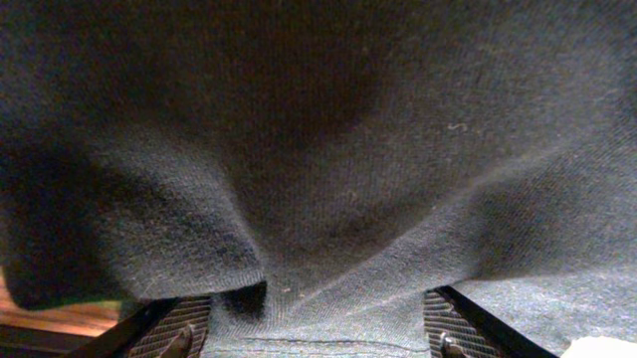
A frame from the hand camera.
How far does the camera sit from the spot at pixel (364, 277)? It's about 3.1 inches away.
Which has the larger depth value, the spot at pixel (57, 341) or the spot at pixel (580, 287)? That's the spot at pixel (57, 341).
How far does the camera sit from the spot at pixel (557, 286)? Close to 3.5 inches.
